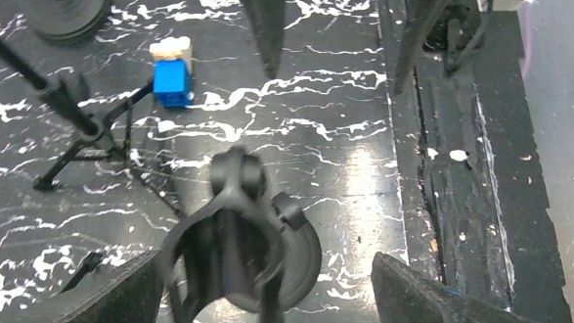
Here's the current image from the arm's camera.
Looking at the gripper, is the blue block off to its left or its right? Left.
How far forward along the tool axis does the blue block sit relative to the gripper's fingertips? 11.6 inches.
